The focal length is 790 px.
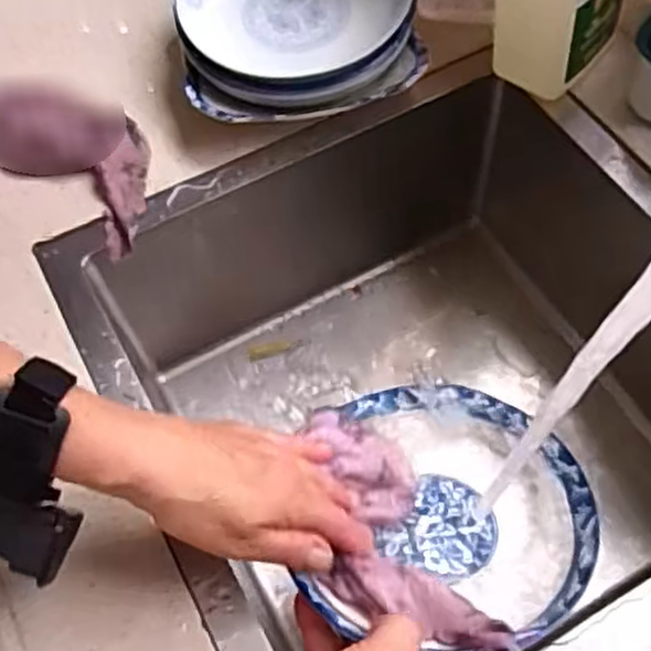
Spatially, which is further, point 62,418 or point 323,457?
point 323,457

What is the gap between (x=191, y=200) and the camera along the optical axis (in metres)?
0.574

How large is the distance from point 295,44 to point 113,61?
16.4cm

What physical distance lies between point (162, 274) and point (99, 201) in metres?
0.075

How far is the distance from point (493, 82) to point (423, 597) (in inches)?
15.59

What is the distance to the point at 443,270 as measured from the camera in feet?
2.442

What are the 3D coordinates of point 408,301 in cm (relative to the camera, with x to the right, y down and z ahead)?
(7.8, -2.2, 73.5)

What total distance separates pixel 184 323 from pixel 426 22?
326mm

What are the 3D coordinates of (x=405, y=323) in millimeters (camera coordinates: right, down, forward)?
(74, -1, 727)

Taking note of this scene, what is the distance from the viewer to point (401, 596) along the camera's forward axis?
423 mm

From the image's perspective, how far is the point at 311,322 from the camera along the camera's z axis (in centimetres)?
72.6

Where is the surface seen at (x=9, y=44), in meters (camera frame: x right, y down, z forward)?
(-0.271, -0.240, 0.677)

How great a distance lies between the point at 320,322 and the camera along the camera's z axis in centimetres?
72.6

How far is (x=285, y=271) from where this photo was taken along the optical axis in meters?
0.703

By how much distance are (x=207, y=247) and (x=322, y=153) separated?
0.388 feet

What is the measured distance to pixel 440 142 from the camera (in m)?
0.644

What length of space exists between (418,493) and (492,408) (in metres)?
0.074

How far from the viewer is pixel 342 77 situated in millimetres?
552

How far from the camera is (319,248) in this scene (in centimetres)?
70.2
